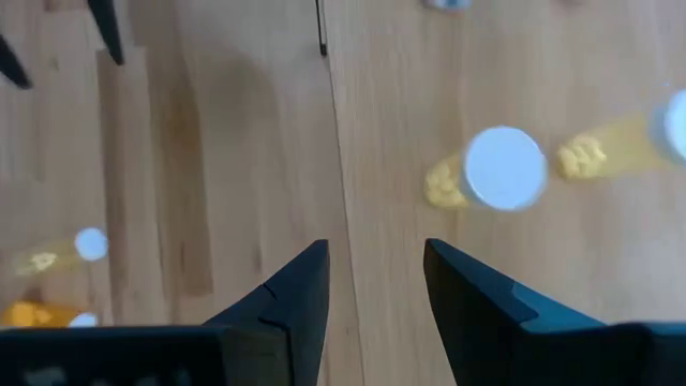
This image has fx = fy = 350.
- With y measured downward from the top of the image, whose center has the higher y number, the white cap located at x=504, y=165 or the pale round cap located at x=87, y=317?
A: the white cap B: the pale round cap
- B
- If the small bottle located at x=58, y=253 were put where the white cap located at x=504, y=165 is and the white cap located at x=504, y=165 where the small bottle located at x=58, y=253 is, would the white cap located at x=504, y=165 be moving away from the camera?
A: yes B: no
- A
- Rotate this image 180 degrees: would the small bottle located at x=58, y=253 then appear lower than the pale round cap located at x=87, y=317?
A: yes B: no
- A
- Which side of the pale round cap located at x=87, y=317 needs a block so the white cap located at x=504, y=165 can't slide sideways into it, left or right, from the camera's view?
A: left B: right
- B
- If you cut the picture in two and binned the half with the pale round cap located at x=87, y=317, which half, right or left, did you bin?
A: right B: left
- B
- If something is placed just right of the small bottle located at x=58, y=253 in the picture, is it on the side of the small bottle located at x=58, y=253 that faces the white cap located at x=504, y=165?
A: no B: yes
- B
